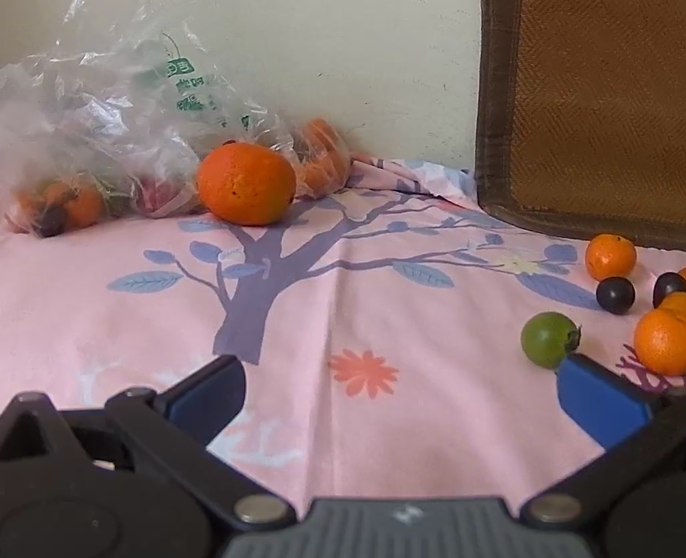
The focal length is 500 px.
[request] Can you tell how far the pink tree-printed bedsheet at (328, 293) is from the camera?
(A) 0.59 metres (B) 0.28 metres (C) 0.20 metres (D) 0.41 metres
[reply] (B)
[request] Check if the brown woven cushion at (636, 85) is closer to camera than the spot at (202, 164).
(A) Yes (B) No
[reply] (B)
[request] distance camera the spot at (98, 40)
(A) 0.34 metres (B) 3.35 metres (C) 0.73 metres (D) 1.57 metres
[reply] (A)
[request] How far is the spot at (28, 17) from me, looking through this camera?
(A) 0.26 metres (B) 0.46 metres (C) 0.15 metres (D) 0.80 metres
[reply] (B)
